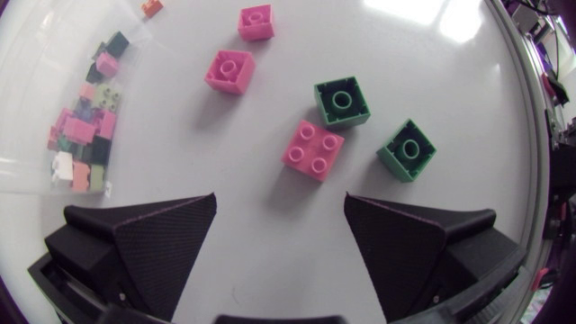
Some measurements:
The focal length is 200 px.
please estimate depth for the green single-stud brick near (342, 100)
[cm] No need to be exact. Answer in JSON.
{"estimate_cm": 14}
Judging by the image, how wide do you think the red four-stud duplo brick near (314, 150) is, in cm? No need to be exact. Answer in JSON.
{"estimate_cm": 3}
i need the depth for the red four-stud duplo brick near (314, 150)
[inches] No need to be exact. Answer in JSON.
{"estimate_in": 5}
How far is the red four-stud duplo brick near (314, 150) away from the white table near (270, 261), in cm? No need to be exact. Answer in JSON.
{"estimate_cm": 9}
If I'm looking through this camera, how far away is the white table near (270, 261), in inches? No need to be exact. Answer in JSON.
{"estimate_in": 5}
